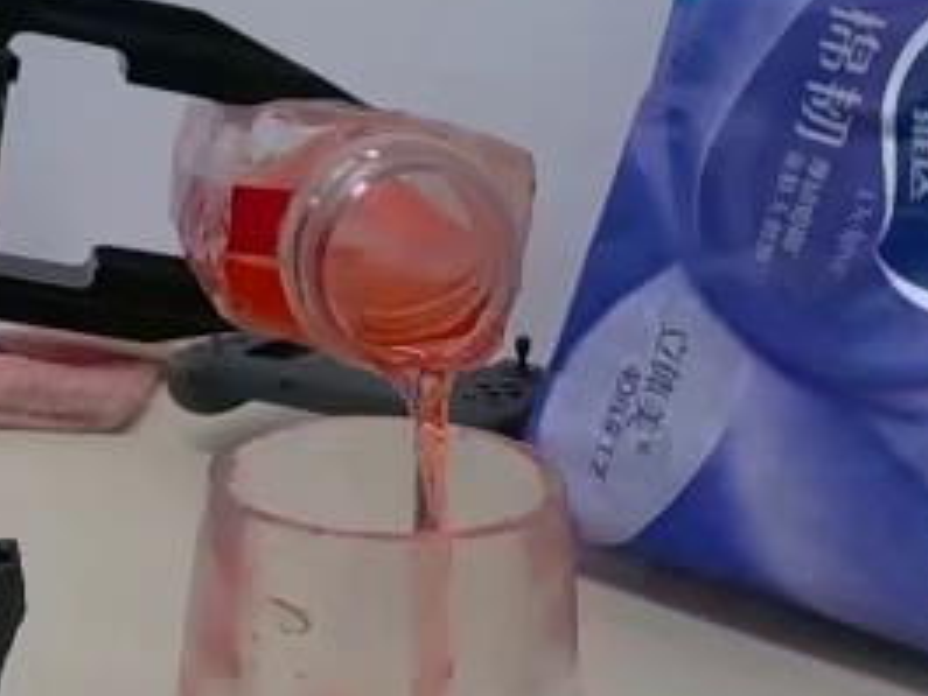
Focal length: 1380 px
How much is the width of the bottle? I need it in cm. Best guess: 4.2 cm.
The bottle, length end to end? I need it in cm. It's 6.6 cm long.
